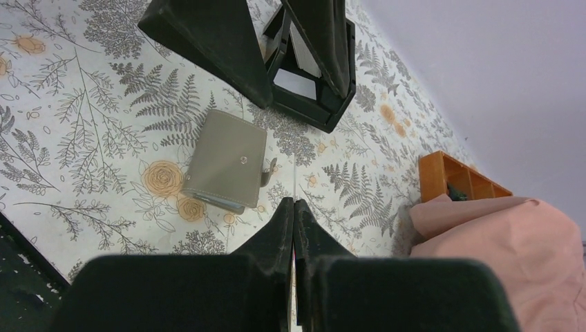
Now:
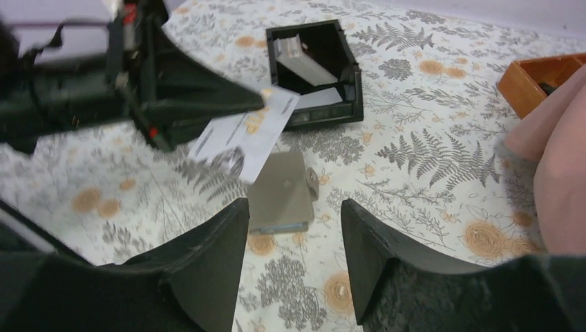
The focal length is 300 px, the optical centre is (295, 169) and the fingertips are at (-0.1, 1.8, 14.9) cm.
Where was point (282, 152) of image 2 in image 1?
[246, 120]
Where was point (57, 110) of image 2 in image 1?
out of view
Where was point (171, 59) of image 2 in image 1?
out of view
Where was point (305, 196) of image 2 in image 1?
[255, 179]
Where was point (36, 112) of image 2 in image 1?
out of view
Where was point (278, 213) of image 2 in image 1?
[223, 185]
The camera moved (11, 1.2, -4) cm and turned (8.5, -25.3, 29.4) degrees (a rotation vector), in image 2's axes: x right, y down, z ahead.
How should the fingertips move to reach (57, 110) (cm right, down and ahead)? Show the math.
Match in image 1: out of view, so can't triangulate
Depth by eye ~ 21.3 cm
Right of the camera ~ -17.2 cm
Down from the camera ~ -4.3 cm
Offset = (right, down, depth) - fingertips = (-17.2, -4.3, 21.3) - (-0.1, 1.8, 14.9) = (-17.1, -6.1, 6.4) cm
If I closed now, would that point be between the fingertips? no
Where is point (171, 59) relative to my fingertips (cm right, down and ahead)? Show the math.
Match in image 1: out of view, so can't triangulate
Depth by eye ~ 23.9 cm
Right of the camera = (x - centre x) * depth / focal length = (171 - 295) * 23.9 / 300 = -9.9 cm
Down from the camera = (y - centre y) * depth / focal length = (59 - 169) * 23.9 / 300 = -8.8 cm
Offset = (right, down, depth) - fingertips = (-9.9, -8.8, 23.9) - (-0.1, 1.8, 14.9) = (-9.8, -10.6, 9.0) cm
If I closed now, would that point be between the fingertips? no
